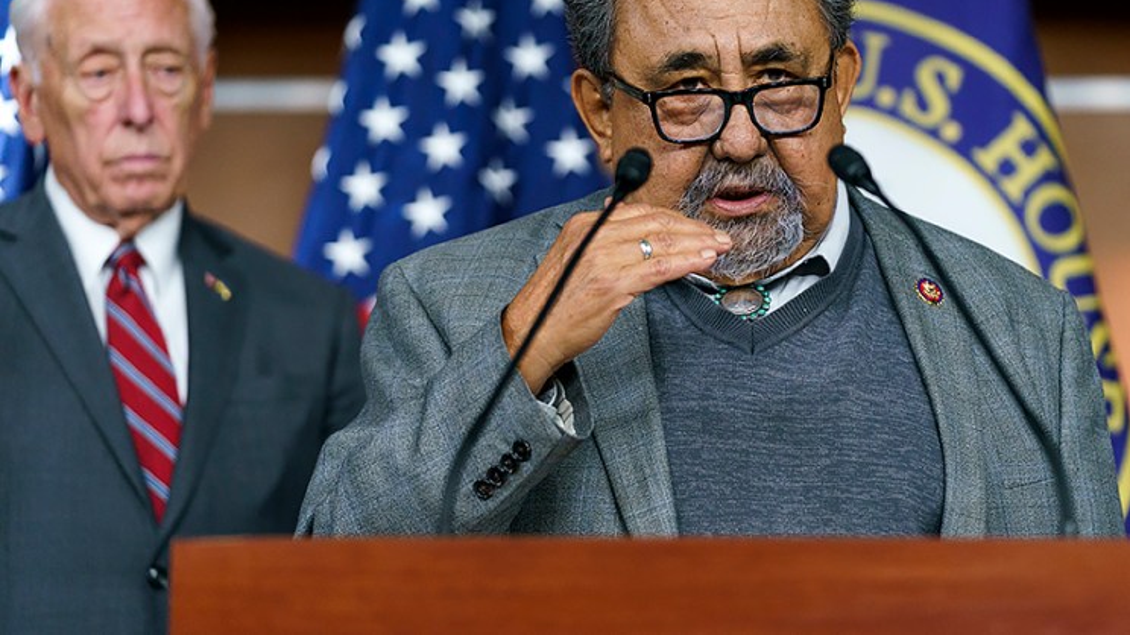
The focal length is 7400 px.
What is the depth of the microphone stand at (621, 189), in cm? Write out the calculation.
Edge pixels: (644, 149), (435, 522)
Actual size across the line of sight ≈ 24.7 cm
Size in pixels = √((644 - 435)² + (522 - 149)²) = 428 px
Distance from the camera = focal length × actual size / size in pixels = 7400 × 24.7 / 428 = 427.1 cm
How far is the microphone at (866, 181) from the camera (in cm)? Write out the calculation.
Edge pixels: (836, 146), (1070, 506)
Actual size across the line of sight ≈ 24.9 cm
Size in pixels = √((1070 - 836)² + (506 - 146)²) = 429 px
Distance from the camera = focal length × actual size / size in pixels = 7400 × 24.9 / 429 = 429.5 cm
